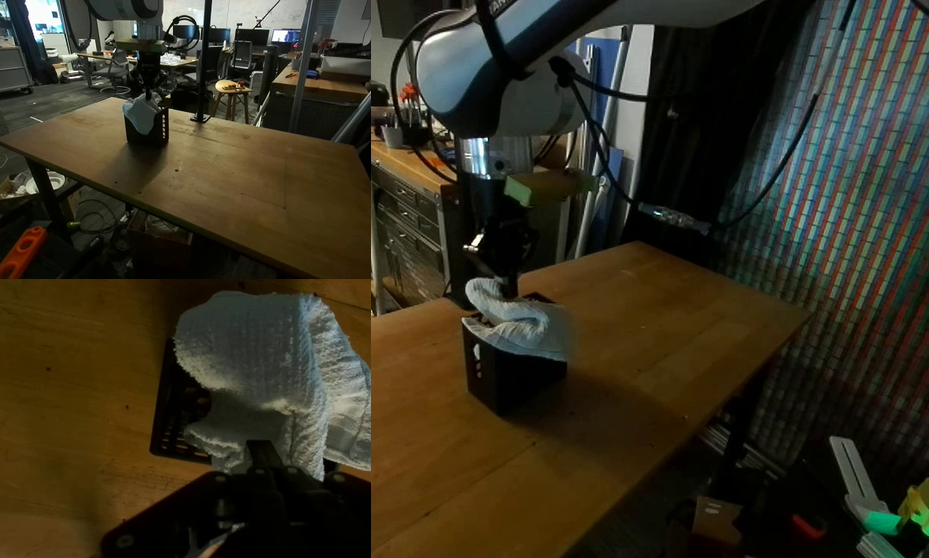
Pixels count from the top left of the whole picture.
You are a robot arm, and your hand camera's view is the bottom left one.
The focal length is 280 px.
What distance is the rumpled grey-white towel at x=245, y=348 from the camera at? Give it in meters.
It's 0.17 m away.
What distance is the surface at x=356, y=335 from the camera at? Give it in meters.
It's 0.30 m away.
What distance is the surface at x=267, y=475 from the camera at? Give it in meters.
It's 0.12 m away.
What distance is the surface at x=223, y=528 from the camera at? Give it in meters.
It's 0.12 m away.
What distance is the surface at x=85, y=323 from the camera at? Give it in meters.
It's 0.31 m away.
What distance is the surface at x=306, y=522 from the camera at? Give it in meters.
It's 0.10 m away.
